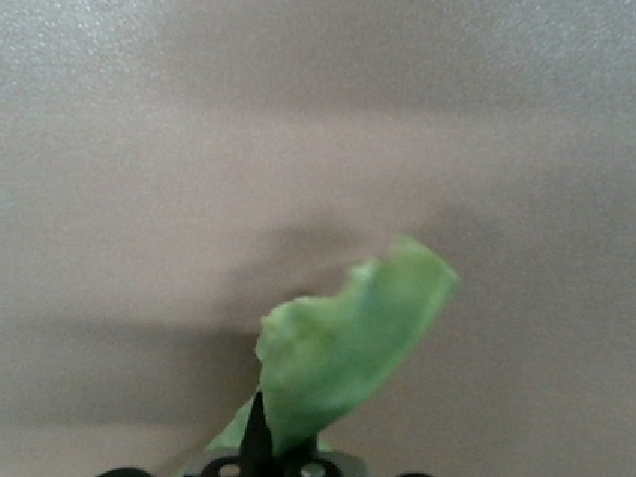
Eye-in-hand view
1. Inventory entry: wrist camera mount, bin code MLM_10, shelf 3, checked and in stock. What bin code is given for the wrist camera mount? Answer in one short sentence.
The bin code is MLM_10.
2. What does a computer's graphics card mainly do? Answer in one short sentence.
It produces the images shown on the screen.
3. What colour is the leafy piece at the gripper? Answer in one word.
Green
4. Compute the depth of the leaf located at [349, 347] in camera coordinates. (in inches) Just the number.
5
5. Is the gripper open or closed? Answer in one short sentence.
The gripper is closed on a leafy piece.
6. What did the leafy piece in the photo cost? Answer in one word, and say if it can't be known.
Unknown
